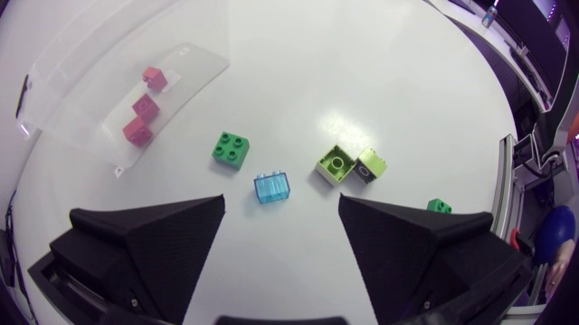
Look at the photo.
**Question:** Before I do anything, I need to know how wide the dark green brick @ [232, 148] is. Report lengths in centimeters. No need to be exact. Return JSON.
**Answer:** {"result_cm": 4}

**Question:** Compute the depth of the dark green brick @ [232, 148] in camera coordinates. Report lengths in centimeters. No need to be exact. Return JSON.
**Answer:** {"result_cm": 22}

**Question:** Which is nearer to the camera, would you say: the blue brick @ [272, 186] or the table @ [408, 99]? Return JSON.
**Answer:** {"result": "blue brick"}

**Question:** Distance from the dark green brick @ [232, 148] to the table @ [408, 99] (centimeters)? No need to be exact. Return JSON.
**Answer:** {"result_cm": 27}

